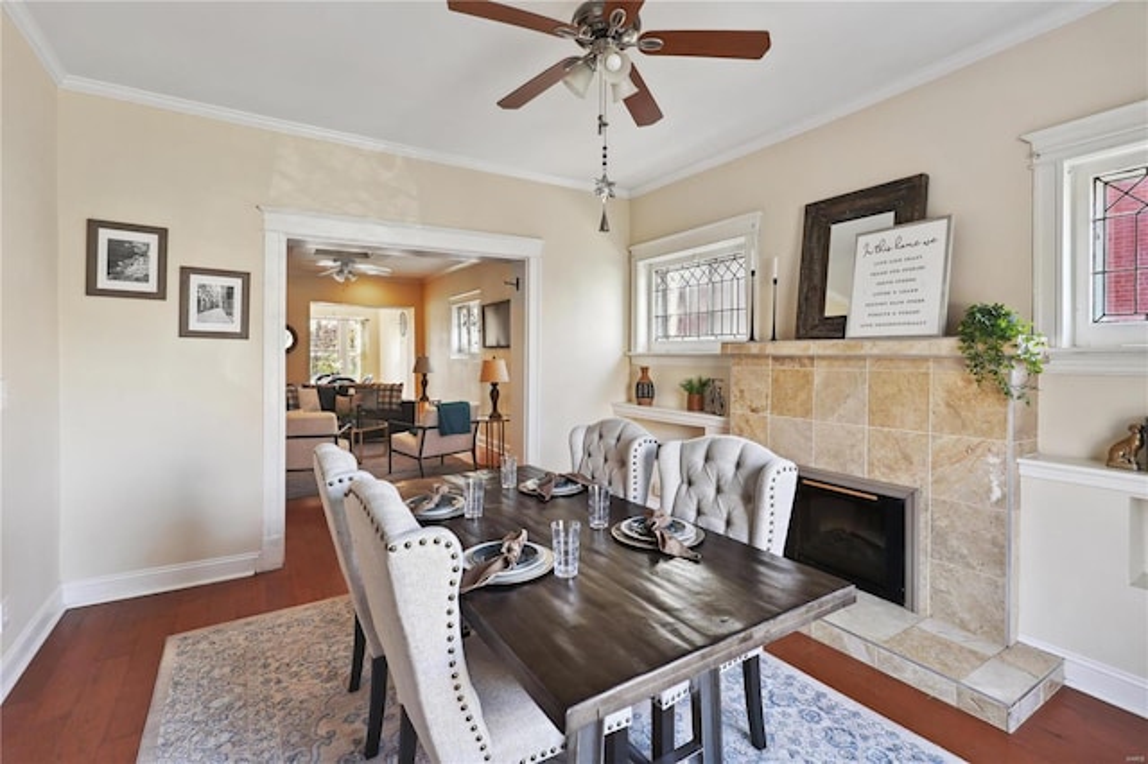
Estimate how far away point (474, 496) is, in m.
2.04
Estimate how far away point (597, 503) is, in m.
1.94
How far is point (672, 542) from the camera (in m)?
1.67
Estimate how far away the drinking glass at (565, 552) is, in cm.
149.1
